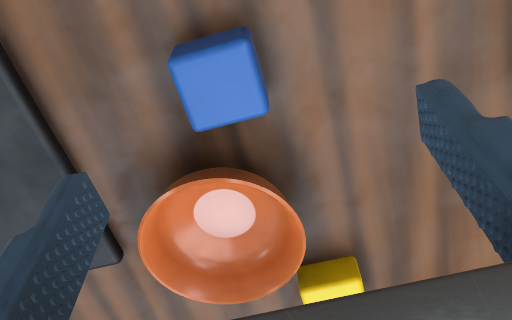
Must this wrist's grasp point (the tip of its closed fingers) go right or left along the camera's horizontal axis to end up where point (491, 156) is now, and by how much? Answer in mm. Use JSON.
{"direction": "right", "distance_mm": 55}

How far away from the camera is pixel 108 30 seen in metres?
0.291

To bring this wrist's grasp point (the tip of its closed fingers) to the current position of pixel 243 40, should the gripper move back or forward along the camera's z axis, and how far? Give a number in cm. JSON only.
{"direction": "forward", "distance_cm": 11.1}

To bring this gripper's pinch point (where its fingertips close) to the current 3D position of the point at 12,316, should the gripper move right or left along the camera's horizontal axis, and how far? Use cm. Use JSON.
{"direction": "left", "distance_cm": 5.5}

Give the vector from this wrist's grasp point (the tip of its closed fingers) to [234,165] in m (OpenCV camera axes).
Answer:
(-0.014, 0.006, 0.191)

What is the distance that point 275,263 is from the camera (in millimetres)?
360

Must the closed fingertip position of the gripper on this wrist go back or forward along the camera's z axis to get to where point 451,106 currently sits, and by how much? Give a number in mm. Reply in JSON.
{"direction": "back", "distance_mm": 29}

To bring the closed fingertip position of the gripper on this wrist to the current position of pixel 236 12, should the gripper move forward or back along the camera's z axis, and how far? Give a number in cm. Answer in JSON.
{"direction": "forward", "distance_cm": 13.1}

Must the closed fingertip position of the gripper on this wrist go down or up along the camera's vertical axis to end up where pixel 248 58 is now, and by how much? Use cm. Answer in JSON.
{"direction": "up", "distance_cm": 5.8}

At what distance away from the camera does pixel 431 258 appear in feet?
1.311

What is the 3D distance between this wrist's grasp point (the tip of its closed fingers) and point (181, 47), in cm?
15.2

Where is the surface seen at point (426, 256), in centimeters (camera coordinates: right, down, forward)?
(14.8, 8.4, 39.8)

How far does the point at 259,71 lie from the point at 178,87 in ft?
0.164

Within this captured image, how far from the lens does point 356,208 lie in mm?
369

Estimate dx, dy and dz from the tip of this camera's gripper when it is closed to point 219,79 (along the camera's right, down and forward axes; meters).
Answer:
(-0.020, -0.046, 0.121)

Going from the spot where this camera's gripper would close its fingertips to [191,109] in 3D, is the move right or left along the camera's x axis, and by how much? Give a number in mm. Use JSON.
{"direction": "left", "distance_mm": 38}

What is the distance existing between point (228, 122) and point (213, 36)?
0.176 ft

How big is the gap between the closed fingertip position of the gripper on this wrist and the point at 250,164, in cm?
19.1

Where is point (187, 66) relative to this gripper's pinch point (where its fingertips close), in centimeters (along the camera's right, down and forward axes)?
(-3.9, -5.3, 11.6)

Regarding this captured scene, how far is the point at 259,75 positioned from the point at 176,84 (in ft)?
0.166
